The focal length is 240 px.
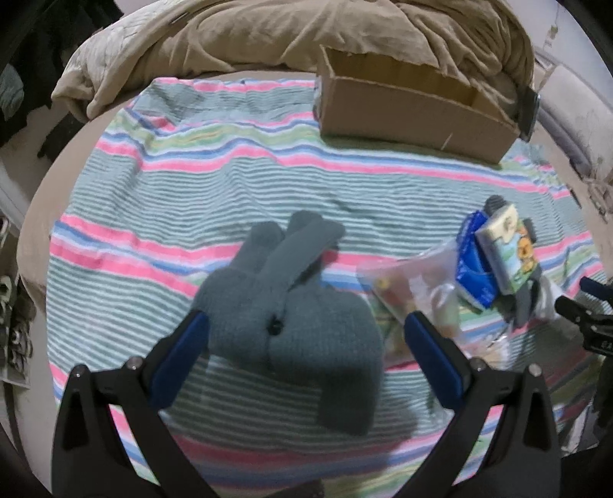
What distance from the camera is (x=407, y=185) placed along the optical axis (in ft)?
0.64

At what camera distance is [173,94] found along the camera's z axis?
23.9cm

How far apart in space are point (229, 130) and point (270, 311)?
0.20 m

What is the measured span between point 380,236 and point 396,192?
1.91 inches

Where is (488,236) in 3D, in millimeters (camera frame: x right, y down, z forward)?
(146, -10, 144)

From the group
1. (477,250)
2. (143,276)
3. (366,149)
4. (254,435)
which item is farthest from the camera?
(366,149)

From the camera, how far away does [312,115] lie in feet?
0.79

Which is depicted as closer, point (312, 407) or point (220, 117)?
point (312, 407)

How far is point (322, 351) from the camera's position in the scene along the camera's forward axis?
11.0 centimetres

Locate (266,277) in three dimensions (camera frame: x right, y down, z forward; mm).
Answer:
(-21, 16, 135)

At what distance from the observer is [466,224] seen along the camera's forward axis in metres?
0.17

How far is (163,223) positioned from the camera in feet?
0.60

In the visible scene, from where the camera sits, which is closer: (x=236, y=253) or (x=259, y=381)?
(x=259, y=381)

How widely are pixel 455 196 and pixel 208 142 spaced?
0.26m

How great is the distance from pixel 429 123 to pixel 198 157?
24.5 centimetres

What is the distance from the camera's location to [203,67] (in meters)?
0.36

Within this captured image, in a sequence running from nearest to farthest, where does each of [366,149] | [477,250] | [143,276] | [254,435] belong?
1. [254,435]
2. [143,276]
3. [477,250]
4. [366,149]

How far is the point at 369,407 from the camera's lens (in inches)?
4.34

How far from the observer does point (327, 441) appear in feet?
0.35

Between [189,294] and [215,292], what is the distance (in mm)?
23

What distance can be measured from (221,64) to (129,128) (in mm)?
291

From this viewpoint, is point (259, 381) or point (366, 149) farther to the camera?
point (366, 149)

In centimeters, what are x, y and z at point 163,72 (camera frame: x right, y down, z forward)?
(-32.2, -40.4, 34.8)
